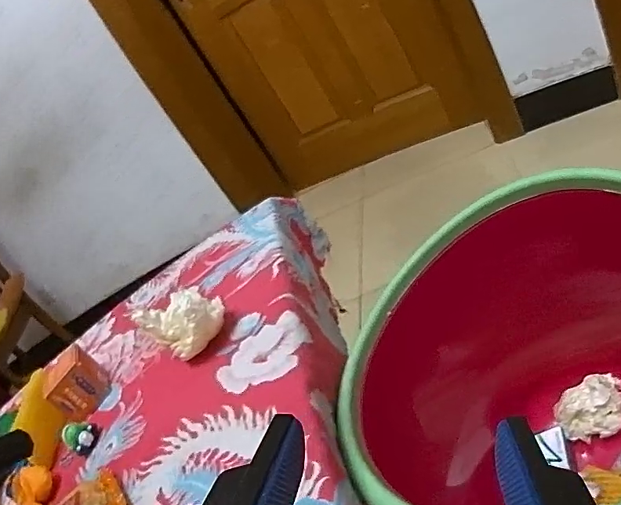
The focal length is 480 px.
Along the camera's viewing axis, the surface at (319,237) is 0.55m out.
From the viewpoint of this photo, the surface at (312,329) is 0.32m away.
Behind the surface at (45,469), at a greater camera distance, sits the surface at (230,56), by 1.30m.
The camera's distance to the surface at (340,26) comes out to 1.51m.
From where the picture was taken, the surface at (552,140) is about 1.30m away.
